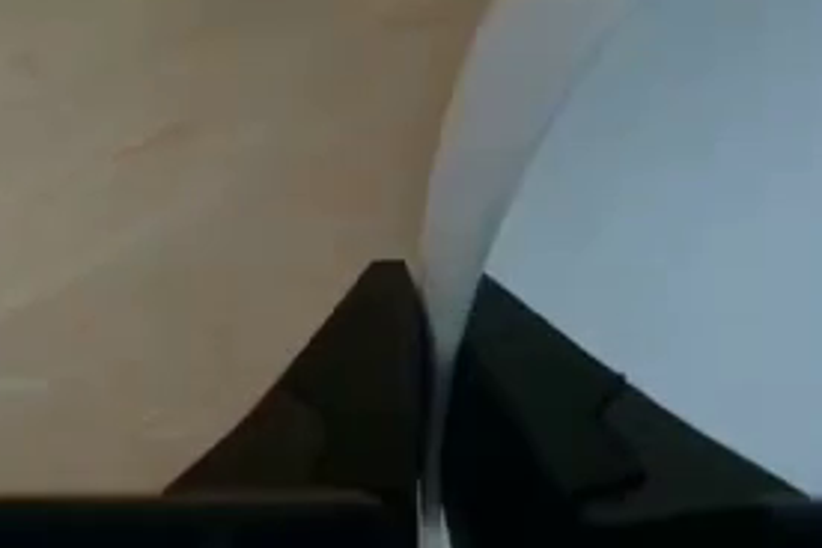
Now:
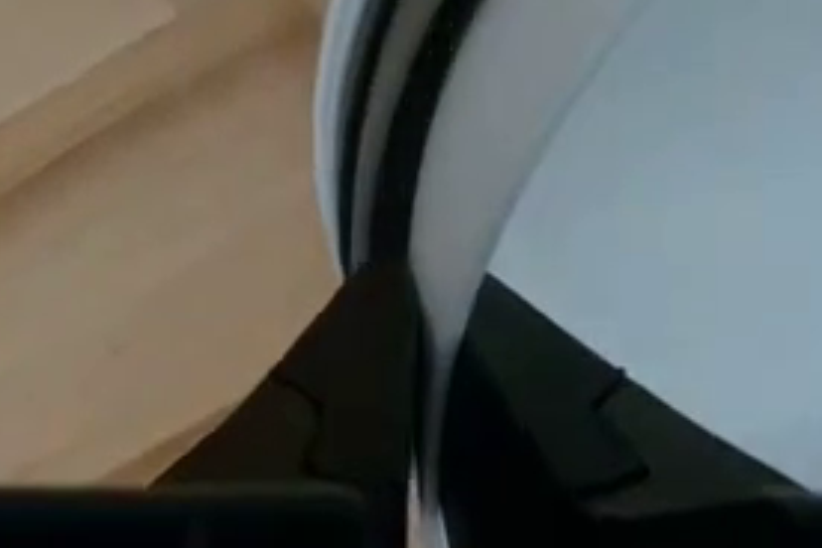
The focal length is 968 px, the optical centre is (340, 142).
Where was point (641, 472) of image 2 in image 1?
on the gripper
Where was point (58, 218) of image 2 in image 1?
out of view
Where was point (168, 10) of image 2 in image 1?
out of view
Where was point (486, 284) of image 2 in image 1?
on the gripper
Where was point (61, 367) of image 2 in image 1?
out of view
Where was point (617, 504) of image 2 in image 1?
on the gripper
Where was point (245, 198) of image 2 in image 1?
out of view
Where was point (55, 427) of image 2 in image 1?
out of view
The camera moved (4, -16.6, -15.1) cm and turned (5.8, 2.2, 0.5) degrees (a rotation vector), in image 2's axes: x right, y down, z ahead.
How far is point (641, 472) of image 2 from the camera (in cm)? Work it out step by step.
Same point in image 1: it moves with the camera, so can't triangulate
Estimated depth ≈ 6.1 cm
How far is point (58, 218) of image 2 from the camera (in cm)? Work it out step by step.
Same point in image 1: out of view, so can't triangulate
Estimated depth ≈ 22.5 cm
